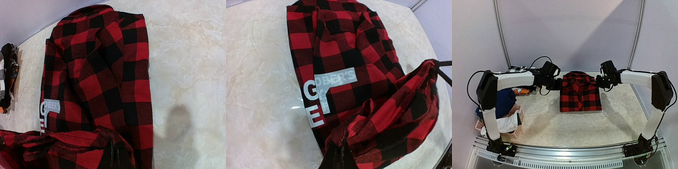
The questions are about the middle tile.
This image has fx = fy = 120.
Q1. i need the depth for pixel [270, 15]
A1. 22.3 centimeters, roughly.

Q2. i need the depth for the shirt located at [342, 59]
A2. 22.4 centimeters, roughly.

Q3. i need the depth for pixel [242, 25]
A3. 19.4 centimeters, roughly.

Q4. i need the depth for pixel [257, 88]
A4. 18.4 centimeters, roughly.

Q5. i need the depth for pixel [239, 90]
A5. 17.0 centimeters, roughly.

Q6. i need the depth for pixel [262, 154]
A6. 15.8 centimeters, roughly.

